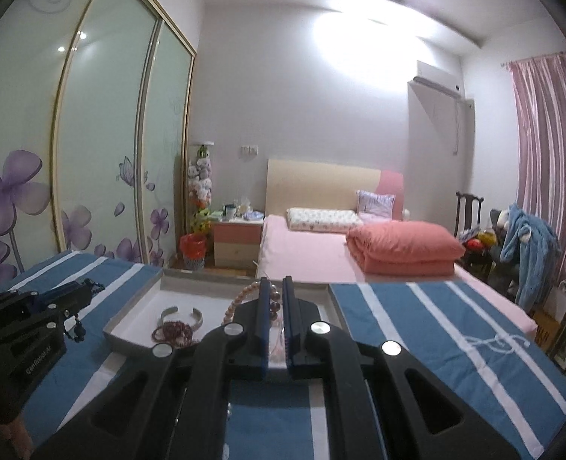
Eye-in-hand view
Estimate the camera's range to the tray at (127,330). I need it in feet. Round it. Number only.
1
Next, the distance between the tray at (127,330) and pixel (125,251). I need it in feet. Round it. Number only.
5
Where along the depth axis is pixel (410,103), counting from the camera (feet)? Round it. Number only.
7
